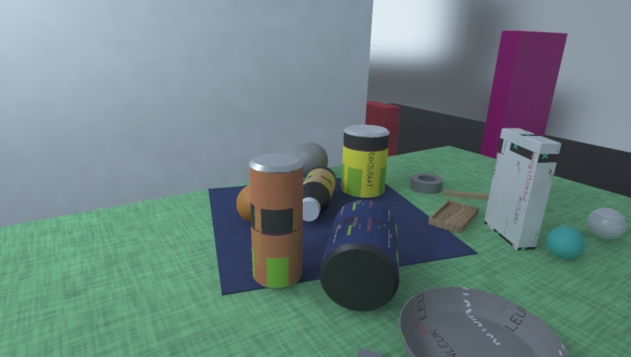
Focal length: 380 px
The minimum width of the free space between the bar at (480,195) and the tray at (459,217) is 0.05m.
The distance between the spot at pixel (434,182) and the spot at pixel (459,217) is 0.11m.
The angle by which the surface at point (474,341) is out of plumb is 90 degrees.
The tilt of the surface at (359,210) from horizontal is 11 degrees.
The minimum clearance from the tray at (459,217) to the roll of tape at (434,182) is 0.05m.
